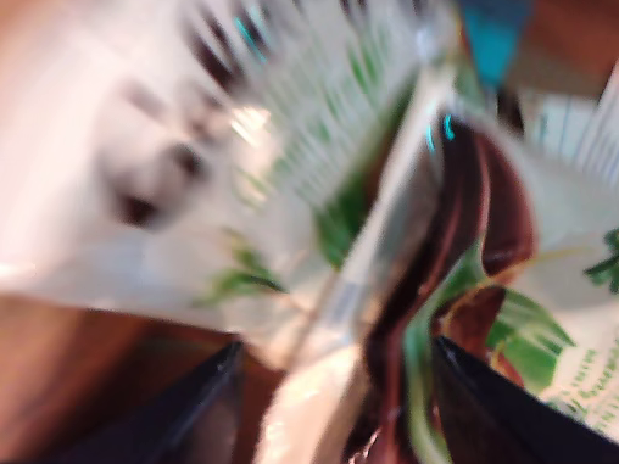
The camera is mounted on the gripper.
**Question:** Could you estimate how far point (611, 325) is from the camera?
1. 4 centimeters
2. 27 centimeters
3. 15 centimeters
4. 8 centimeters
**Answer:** 3

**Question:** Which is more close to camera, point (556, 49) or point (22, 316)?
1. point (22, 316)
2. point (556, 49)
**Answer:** 1

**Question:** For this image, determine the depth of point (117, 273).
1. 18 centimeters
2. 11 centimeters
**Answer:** 2

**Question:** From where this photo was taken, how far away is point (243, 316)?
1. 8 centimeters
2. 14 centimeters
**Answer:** 2

